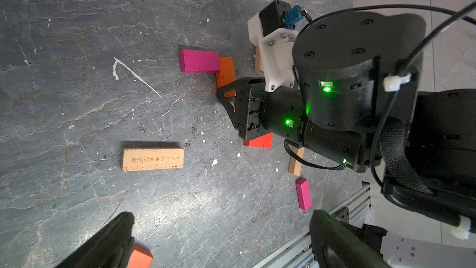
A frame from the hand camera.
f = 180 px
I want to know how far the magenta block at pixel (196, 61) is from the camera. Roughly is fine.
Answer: 269 millimetres.
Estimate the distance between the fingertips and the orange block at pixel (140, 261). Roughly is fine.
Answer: 191 millimetres.
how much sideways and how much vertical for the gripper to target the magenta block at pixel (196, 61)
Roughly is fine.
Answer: 38 millimetres left, 37 millimetres up.
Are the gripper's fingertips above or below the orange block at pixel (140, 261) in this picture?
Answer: Above.
